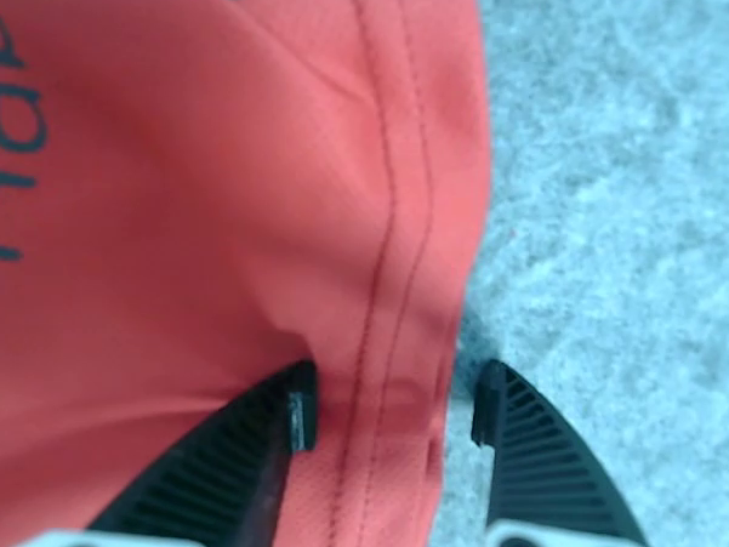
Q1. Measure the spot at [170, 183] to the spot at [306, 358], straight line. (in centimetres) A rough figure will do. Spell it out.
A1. four centimetres

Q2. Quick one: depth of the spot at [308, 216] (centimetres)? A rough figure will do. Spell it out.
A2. ten centimetres

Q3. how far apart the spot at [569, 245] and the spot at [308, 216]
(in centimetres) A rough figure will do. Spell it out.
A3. six centimetres

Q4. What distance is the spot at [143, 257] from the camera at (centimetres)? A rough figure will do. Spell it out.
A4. ten centimetres

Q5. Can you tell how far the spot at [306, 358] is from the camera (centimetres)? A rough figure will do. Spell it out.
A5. eleven centimetres

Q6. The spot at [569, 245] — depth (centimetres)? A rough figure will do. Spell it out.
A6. twelve centimetres

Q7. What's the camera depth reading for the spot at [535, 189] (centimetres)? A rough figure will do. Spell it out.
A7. eleven centimetres

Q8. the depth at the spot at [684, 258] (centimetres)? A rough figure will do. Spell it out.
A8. twelve centimetres

